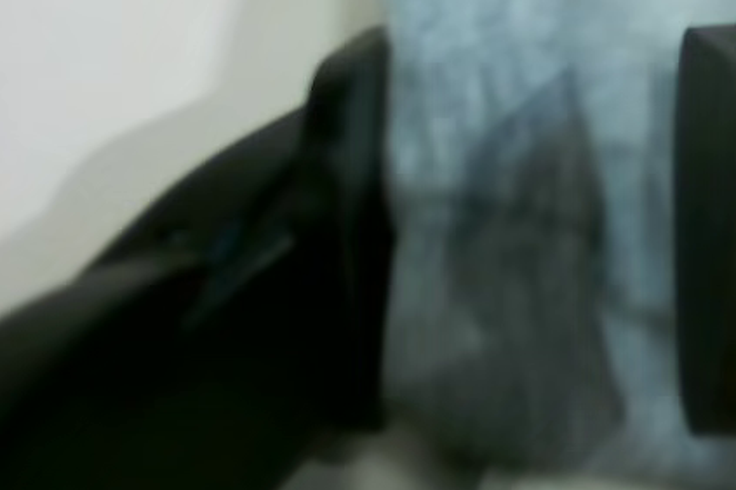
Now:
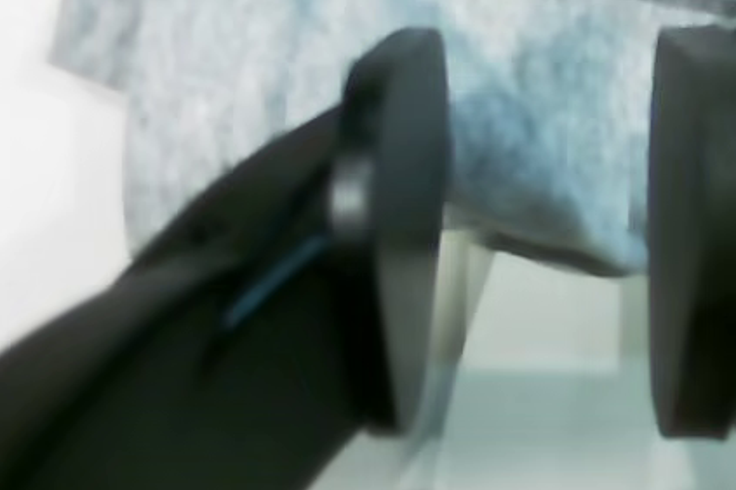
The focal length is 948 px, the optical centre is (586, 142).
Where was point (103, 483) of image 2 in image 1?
on the gripper
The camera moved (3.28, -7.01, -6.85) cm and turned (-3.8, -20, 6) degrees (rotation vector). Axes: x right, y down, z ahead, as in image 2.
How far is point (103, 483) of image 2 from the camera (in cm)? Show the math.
Same point in image 1: it moves with the camera, so can't triangulate
Depth by eye ≈ 6.3 cm
